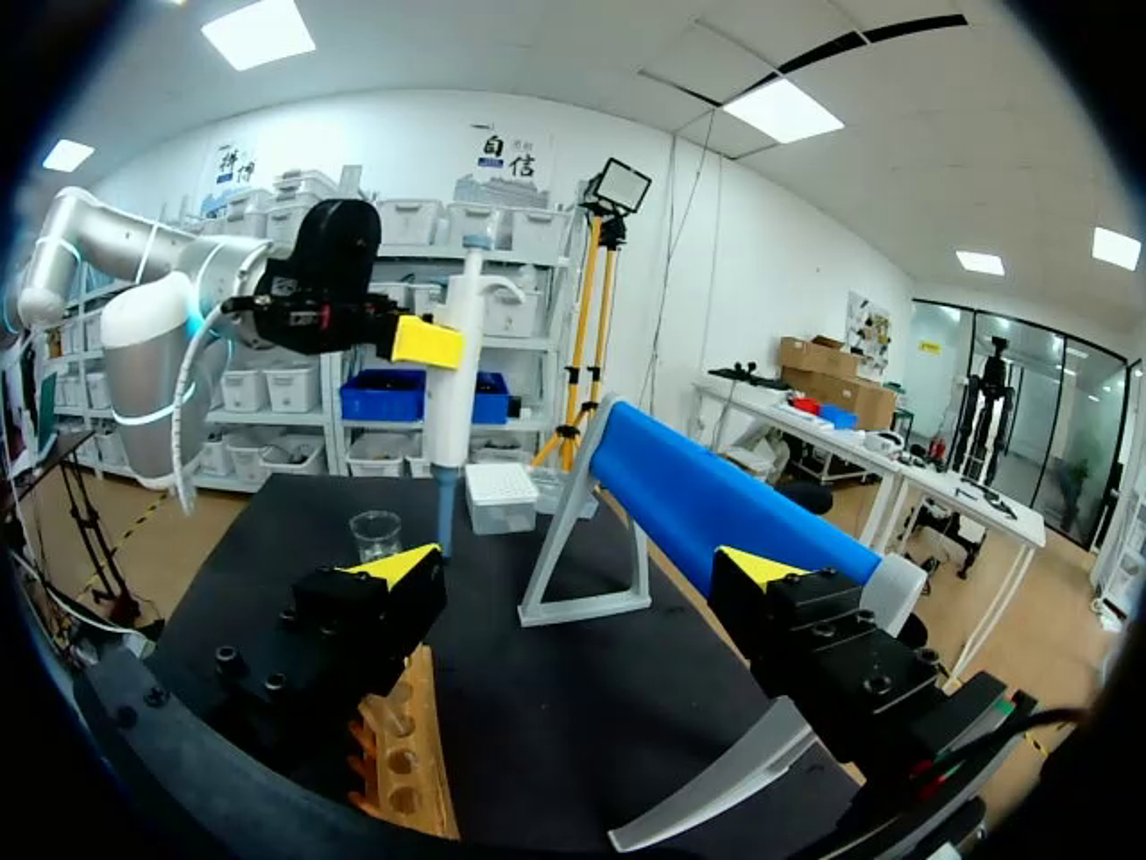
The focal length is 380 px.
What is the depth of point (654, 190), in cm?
230.5
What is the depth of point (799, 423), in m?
1.640
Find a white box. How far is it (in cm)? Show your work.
Location: (498, 488)
Endpoints: (468, 499), (536, 499)
Size in the image = 536 − 468 = 68 px
Actual size ≈ 10.5 cm
Depth = focal length × actual size ÷ size in the image = 380 × 10.5 ÷ 68 = 58.7 cm
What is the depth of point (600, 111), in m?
2.007
